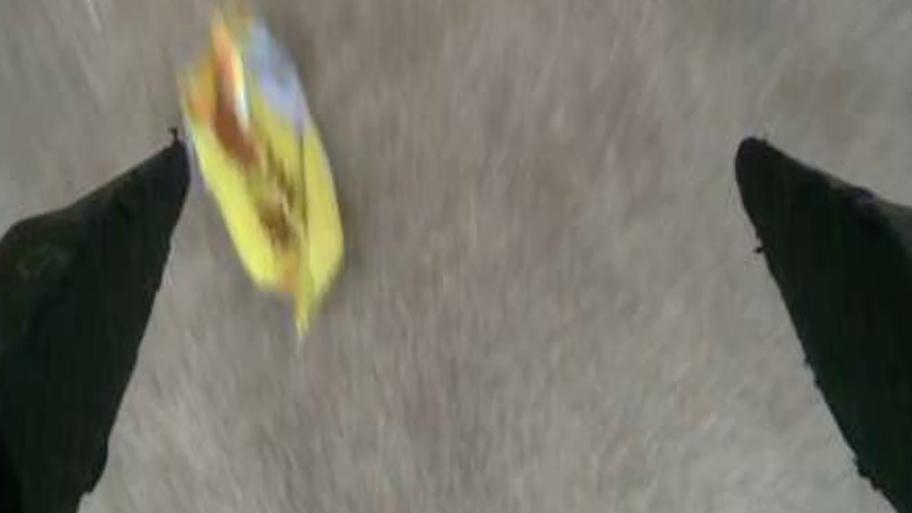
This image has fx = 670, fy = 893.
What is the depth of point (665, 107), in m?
0.24
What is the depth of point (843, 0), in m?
0.22
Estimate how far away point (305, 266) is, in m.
0.26
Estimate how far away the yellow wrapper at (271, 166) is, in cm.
26.3
